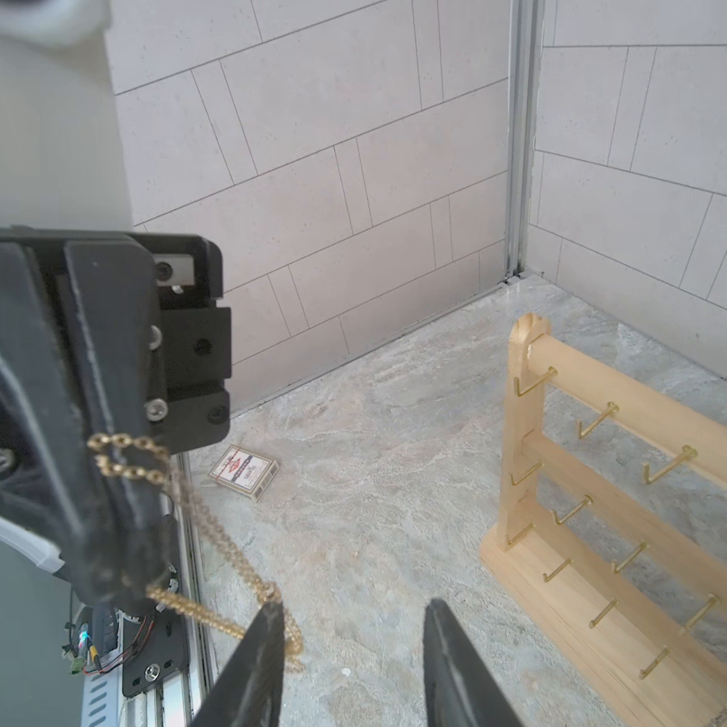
Is the gripper going to be short of the pale wooden stand at (661, 680) even after moving 300 mm in the direction it points? Answer yes or no.

no

To grab the pale wooden stand at (661, 680), do I steer left or right?

right

in gripper-cam coordinates, is the pale wooden stand at (661, 680) an up move or a down move?

down

